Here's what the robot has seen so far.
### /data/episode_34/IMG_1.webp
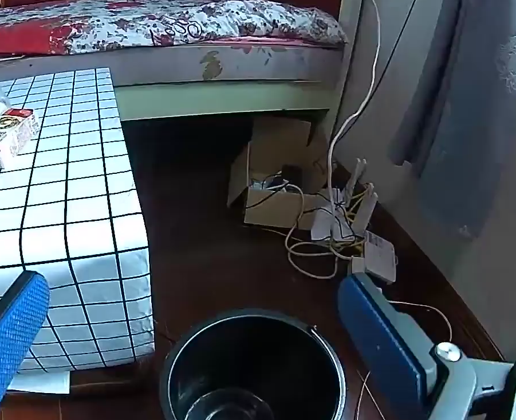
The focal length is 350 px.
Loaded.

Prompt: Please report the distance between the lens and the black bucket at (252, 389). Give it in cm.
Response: 60.1 centimetres

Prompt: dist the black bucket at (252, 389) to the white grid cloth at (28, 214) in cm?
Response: 49.9 centimetres

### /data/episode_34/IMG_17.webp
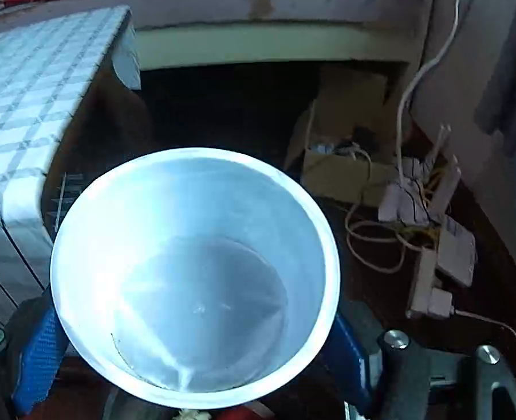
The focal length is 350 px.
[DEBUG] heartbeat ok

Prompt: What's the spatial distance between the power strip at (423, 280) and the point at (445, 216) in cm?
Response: 19.5 centimetres

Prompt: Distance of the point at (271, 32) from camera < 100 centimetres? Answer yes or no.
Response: yes

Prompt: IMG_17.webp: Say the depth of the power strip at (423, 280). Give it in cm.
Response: 61.2 centimetres

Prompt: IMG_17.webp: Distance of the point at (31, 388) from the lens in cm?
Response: 6.2 centimetres

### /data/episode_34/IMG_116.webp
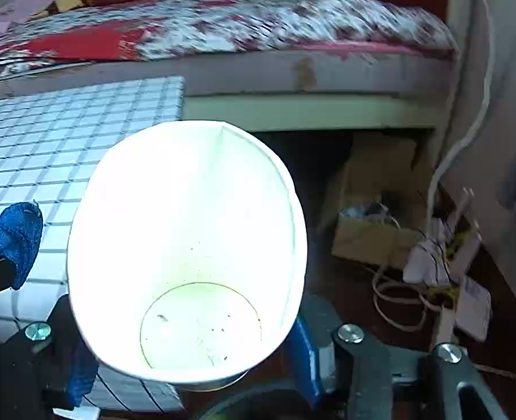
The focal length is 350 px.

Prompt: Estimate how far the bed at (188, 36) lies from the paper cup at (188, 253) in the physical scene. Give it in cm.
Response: 68.6 centimetres

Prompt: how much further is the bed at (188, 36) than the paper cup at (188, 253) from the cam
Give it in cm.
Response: 55.6 centimetres

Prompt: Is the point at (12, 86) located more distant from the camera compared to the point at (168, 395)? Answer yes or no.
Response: yes

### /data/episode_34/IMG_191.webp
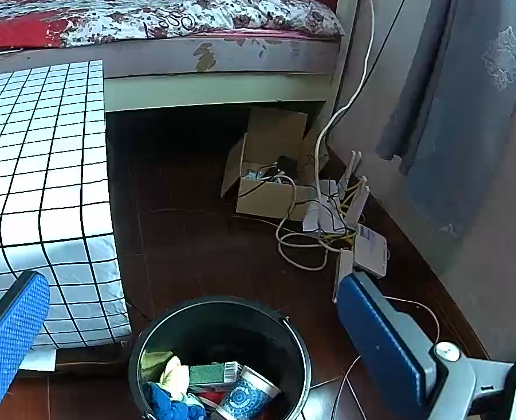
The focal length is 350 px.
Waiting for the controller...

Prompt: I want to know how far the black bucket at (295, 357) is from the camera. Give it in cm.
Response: 48.5 centimetres

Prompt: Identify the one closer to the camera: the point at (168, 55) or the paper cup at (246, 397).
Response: the paper cup at (246, 397)

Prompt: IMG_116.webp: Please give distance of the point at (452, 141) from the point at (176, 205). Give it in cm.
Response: 99.9 centimetres

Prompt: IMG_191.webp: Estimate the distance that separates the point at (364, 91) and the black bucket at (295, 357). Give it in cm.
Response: 81.9 centimetres

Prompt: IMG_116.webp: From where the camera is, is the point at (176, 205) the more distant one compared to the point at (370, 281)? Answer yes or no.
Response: no

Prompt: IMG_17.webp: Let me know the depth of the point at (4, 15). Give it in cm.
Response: 52.8 centimetres

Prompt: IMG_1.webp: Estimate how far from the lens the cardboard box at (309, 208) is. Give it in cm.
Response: 98.7 centimetres

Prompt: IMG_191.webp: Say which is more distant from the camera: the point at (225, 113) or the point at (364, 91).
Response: the point at (225, 113)

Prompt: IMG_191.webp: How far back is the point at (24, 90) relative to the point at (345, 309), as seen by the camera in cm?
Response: 42.5 centimetres

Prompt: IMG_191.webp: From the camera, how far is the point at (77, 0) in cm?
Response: 91.0 centimetres

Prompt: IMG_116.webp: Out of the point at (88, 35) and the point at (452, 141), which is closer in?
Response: the point at (88, 35)

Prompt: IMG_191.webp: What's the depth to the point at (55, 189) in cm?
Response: 34.9 centimetres

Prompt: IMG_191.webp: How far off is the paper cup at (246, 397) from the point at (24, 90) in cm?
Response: 67.0 centimetres

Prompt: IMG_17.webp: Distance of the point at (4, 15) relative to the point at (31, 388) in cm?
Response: 81.7 centimetres

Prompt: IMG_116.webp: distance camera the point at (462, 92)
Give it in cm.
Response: 81.2 centimetres

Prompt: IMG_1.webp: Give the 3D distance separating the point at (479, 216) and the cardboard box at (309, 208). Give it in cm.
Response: 49.8 centimetres

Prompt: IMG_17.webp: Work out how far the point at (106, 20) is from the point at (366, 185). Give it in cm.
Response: 62.8 centimetres

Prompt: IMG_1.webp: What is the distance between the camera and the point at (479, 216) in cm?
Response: 57.6 centimetres

